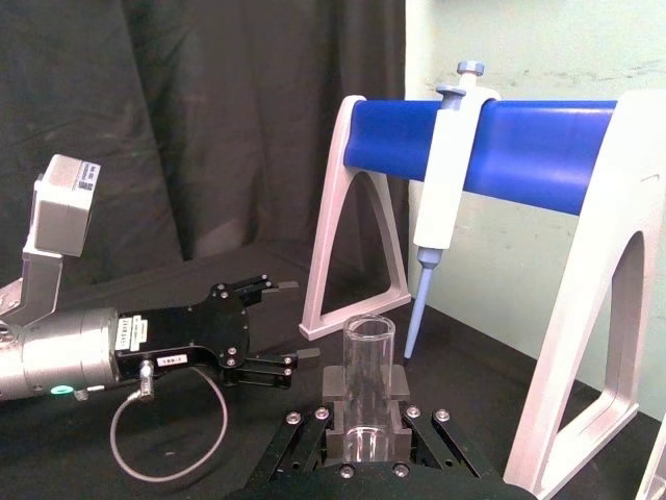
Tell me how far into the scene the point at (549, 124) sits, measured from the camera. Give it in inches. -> approx. 10.5 inches
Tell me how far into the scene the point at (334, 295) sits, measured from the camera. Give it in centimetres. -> approx. 61.1 centimetres
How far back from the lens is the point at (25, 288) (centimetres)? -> approx. 23.8 centimetres
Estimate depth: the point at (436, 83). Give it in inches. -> approx. 31.5 inches
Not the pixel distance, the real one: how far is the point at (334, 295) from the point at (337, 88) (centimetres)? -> approx. 41.8 centimetres
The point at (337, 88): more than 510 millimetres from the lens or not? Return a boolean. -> true
